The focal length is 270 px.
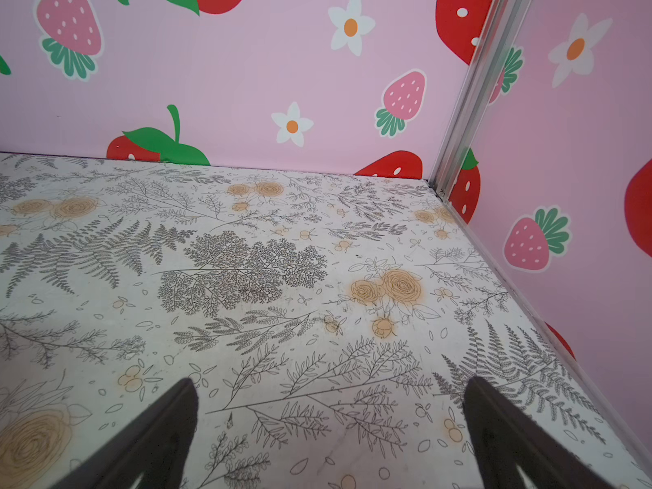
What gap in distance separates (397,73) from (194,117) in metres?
0.310

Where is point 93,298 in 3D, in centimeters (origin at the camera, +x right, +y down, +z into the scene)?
(-19.0, 4.1, 22.9)

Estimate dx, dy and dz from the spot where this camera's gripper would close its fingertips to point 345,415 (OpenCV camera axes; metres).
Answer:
(0.013, 0.059, 0.090)

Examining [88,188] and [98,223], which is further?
[88,188]

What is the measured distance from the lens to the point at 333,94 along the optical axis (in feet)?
1.343

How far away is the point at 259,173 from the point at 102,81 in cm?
23.3

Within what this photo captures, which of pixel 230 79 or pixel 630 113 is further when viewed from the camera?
pixel 230 79

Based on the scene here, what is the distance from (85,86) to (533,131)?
588 millimetres

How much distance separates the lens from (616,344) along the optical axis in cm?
24.6

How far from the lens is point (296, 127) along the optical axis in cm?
43.2

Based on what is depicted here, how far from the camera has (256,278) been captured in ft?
0.867

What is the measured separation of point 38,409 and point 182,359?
0.256 feet

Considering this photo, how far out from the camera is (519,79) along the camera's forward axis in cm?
35.0

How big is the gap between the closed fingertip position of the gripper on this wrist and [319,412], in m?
0.106

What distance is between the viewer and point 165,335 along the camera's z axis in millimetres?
212

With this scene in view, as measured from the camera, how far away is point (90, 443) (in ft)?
0.527

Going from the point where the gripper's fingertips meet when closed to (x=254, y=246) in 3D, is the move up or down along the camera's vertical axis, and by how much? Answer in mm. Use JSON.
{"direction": "up", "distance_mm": 47}

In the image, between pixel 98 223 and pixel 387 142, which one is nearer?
pixel 98 223

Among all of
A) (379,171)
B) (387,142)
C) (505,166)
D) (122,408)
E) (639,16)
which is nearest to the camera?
(122,408)

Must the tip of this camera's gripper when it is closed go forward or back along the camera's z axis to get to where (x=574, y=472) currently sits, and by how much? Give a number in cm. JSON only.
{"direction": "back", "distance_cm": 3.8}

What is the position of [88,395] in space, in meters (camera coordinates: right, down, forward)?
(-0.150, 0.089, 0.178)

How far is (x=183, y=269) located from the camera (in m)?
0.261

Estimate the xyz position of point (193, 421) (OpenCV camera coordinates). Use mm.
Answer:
(-45, 57, 96)

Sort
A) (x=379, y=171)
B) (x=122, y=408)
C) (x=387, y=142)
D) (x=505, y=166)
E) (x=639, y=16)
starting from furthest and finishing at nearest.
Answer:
(x=379, y=171), (x=387, y=142), (x=505, y=166), (x=639, y=16), (x=122, y=408)

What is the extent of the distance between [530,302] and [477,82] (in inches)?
11.86

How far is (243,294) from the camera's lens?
0.818ft
